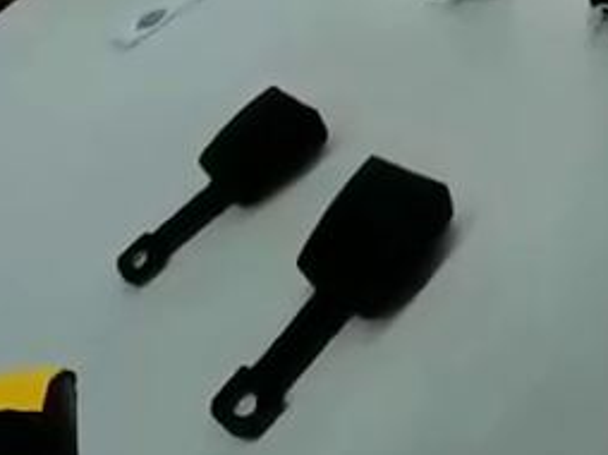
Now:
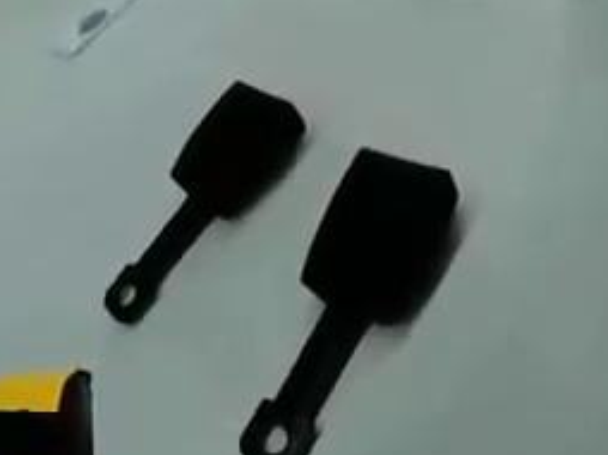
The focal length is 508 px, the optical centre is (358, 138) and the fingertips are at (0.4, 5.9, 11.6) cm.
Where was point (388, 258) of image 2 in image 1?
[379, 256]
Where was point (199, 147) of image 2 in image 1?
[228, 140]
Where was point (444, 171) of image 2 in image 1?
[441, 184]
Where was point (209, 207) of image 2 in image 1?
[229, 193]
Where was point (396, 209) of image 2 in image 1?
[393, 213]
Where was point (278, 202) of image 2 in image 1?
[293, 196]
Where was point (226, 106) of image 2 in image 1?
[258, 107]
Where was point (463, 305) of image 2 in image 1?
[447, 307]
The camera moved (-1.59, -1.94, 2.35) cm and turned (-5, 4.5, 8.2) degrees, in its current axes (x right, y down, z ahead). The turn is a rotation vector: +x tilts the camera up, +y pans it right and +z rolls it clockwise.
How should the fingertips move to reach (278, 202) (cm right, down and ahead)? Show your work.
In image 1: (293, 196)
Lens distortion: small
Without the rotation = (293, 196) rotated by (5, -4.5, -8.2) degrees = (259, 164)
Parallax in y = 164 − 202 = -38 px
Pixels from centre = 164 − 138 = 26 px
Depth = (focal length × move down − pixels from centre × move ahead) / parallax = (508 × (-1.94) − 26 × 2.35) / (-38) = (-985.52 − 61.1) / (-38) = -1046.62 / (-38) = 27.5 cm
Right of the camera = (x − centre x) × depth / focal length = (278 − 358) × 27.5 / 508 = -4.3 cm
Down from the camera = (y − centre y) × depth / focal length = (202 − 138) × 27.5 / 508 = 3.5 cm
From the fingertips = (right, down, depth) − fingertips = (-4.3, 3.5, 27.5) − (0.4, 5.9, 11.6) = (-4.7, -2.4, 15.9) cm
If I closed now, would that point be between the fingertips? no
